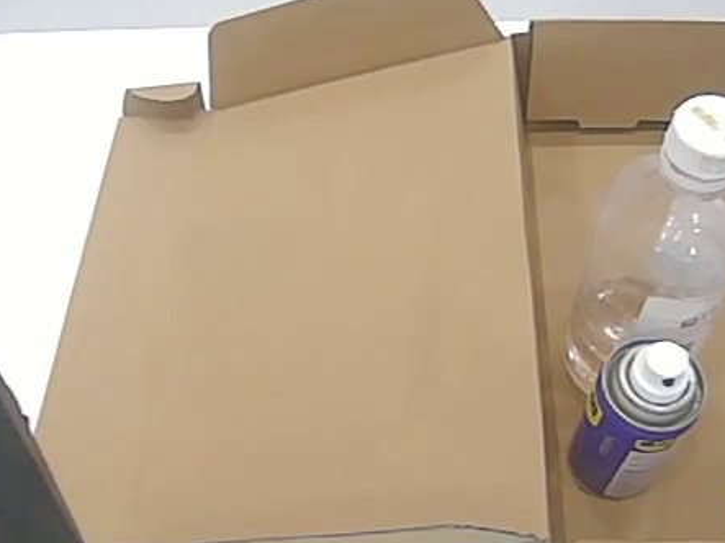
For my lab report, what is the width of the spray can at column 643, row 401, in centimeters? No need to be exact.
4
